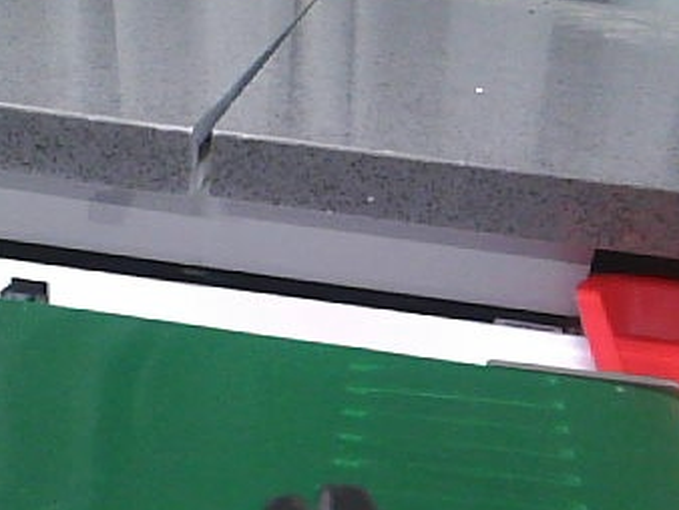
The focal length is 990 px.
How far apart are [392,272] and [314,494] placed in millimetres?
279

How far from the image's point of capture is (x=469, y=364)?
1.244 feet

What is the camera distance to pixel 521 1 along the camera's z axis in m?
1.033

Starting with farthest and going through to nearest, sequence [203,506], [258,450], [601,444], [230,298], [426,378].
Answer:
[230,298], [426,378], [601,444], [258,450], [203,506]

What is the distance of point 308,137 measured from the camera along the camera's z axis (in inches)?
21.13

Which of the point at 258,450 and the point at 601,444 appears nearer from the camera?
the point at 258,450

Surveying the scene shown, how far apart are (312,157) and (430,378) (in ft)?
0.639

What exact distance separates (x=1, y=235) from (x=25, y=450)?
1.007ft

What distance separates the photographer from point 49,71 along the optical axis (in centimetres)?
60.9

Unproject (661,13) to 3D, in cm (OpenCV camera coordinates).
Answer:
(33.2, -24.9, 105.2)

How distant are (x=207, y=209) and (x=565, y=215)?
19.5cm

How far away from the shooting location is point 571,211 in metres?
0.526

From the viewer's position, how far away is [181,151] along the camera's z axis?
0.533 meters

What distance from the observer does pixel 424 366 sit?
14.75 inches

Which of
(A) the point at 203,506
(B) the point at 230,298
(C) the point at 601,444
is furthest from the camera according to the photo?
(B) the point at 230,298

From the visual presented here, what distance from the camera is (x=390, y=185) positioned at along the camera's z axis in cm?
53.2

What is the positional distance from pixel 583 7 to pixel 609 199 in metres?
0.578

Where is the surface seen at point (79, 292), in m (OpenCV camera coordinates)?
(-0.146, 0.021, 0.550)

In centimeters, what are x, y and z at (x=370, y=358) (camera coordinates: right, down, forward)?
(1.2, 4.0, 37.7)

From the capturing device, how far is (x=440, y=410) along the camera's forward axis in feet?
1.147

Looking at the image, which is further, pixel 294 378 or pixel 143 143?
pixel 143 143

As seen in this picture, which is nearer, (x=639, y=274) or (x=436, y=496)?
(x=436, y=496)

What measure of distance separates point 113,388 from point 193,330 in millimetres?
50
